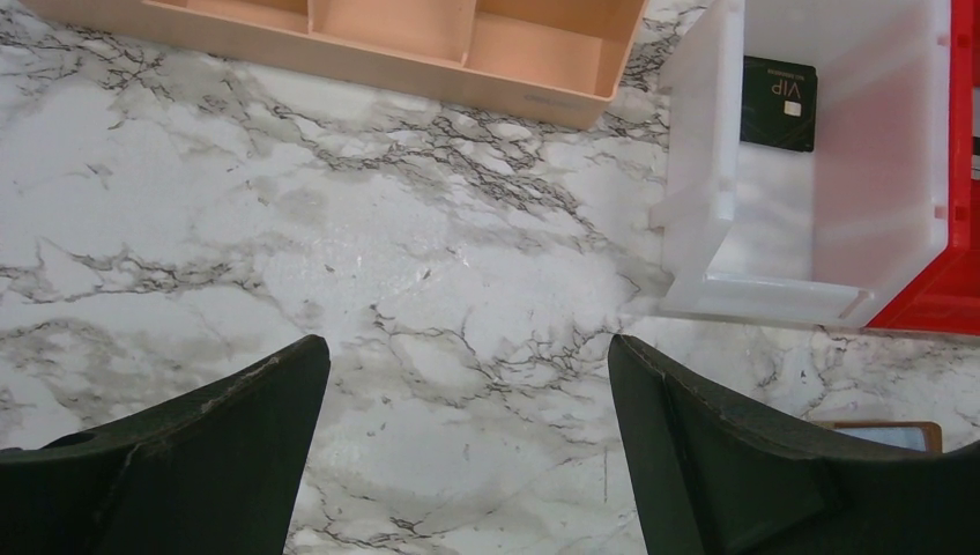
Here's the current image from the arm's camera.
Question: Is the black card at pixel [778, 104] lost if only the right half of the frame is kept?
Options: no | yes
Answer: no

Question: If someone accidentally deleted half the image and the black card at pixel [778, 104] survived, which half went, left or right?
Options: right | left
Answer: left

